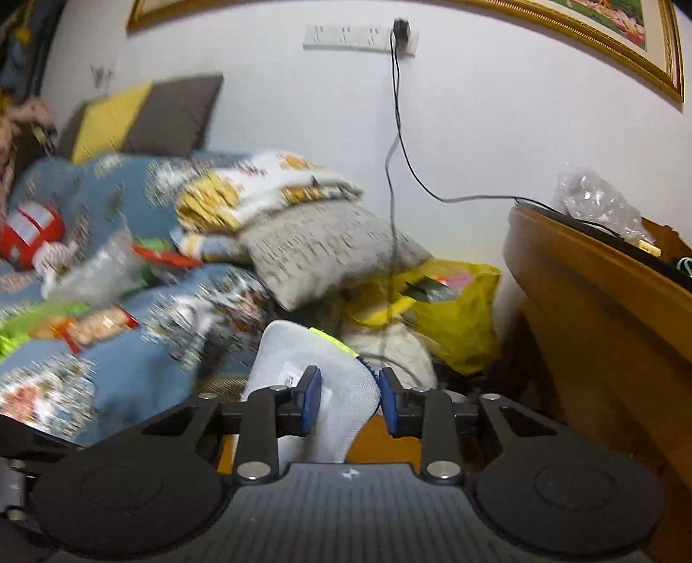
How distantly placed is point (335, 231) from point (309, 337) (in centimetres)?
41.8

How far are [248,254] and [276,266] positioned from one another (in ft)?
0.221

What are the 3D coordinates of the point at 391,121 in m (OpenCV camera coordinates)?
(0.116, -0.499, 0.802)

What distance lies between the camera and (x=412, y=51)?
2.319ft

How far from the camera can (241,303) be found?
450mm

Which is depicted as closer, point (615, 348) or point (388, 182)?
point (615, 348)

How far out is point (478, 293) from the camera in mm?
740

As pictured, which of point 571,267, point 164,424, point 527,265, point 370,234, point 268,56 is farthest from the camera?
point 268,56

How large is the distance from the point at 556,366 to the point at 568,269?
27.0 centimetres

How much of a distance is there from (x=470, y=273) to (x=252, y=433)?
80.7 centimetres

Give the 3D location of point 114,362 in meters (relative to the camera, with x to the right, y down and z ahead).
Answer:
(-0.257, 0.068, 0.279)

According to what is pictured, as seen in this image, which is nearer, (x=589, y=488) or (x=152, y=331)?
(x=589, y=488)

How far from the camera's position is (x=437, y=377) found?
0.765 metres

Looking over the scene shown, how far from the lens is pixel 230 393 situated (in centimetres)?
44.7

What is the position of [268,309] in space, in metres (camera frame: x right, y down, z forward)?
(-0.126, 0.014, 0.488)

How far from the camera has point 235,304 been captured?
0.441 m

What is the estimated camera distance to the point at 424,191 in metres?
0.848

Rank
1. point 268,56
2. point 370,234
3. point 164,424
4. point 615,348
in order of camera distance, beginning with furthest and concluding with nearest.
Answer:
point 268,56 > point 370,234 > point 615,348 > point 164,424

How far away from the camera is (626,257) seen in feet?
0.472

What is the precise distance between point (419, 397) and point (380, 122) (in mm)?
893

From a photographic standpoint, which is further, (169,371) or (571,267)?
(169,371)

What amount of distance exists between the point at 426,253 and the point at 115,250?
2.110ft

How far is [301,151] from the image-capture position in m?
0.895
